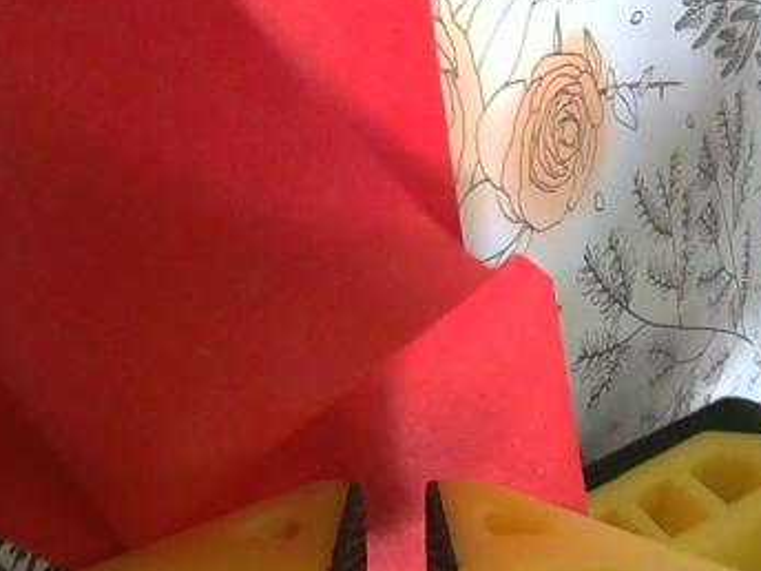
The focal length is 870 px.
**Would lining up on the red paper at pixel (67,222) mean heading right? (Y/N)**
N

